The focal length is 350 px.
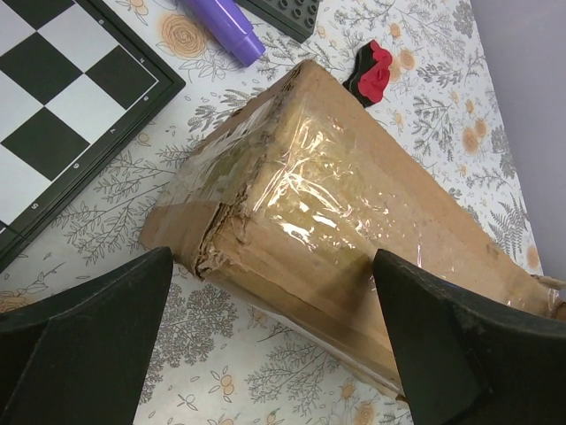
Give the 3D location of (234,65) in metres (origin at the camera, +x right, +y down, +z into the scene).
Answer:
(-0.038, -0.139, 0.320)

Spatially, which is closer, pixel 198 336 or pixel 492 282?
pixel 492 282

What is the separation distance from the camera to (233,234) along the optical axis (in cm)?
11.8

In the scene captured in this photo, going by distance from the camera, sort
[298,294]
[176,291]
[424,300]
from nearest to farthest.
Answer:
1. [424,300]
2. [298,294]
3. [176,291]

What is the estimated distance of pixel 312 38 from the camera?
37.2 cm

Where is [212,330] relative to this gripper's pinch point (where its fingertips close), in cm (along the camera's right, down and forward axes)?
(-5.1, 7.7, 13.7)

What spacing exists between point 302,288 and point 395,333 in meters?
0.037

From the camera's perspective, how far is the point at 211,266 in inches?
4.68

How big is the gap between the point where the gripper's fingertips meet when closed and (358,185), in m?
0.049

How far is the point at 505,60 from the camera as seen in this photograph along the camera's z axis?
22.62 inches

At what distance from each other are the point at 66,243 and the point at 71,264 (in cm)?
1.4

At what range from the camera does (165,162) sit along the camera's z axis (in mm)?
280

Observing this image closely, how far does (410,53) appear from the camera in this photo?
1.498 feet

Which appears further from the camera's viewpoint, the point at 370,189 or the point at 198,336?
the point at 198,336

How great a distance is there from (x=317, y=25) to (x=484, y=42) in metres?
0.385

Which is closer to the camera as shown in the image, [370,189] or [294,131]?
[294,131]

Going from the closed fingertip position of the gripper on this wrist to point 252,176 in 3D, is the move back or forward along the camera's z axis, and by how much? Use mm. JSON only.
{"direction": "back", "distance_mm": 26}

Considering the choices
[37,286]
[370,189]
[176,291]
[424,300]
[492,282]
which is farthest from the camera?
[176,291]

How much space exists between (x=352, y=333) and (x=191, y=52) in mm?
267

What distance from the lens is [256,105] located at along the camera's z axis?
0.557 feet

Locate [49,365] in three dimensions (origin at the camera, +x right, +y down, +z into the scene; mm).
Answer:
(-46, 30, 70)

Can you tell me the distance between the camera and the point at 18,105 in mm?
215

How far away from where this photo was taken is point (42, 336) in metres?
0.068

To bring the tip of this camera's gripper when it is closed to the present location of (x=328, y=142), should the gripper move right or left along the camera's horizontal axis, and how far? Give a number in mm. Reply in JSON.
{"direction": "right", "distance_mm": 23}

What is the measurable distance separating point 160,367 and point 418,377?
0.711 feet

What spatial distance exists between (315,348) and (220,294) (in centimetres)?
11.4

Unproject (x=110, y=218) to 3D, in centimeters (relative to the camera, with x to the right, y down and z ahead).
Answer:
(-12.2, 0.2, 25.5)
